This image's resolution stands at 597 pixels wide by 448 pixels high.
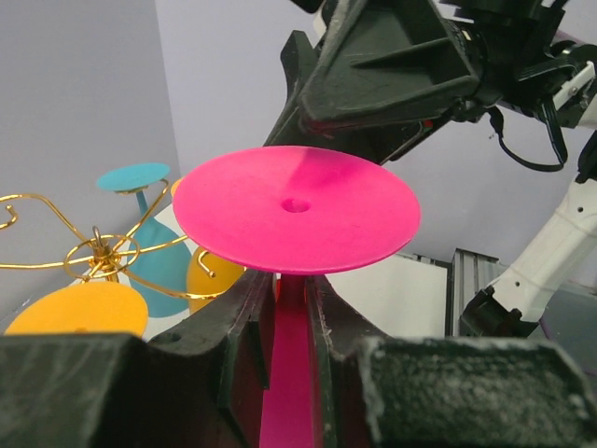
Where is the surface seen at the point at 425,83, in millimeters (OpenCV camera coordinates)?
(55, -65, 163)

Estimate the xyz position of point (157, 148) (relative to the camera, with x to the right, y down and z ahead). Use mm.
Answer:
(-357, -193, 892)

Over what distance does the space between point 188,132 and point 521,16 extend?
32.48 inches

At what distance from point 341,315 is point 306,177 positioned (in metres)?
0.058

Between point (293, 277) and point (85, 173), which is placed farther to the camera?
point (85, 173)

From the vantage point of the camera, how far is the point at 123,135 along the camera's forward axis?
2.557ft

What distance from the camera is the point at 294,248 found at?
0.099 metres

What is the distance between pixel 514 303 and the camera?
1.603ft

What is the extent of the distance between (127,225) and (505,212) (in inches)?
33.23

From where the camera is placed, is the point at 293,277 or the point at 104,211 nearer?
the point at 293,277

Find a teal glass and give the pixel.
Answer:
[133, 176]

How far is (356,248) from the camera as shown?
0.099 m

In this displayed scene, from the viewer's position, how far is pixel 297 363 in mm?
124

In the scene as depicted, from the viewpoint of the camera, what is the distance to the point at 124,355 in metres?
0.036

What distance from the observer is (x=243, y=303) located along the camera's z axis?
0.318 feet

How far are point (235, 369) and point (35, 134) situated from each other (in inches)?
27.88

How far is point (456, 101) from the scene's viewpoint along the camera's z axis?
0.530 ft

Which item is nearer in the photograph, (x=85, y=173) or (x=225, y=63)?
(x=85, y=173)
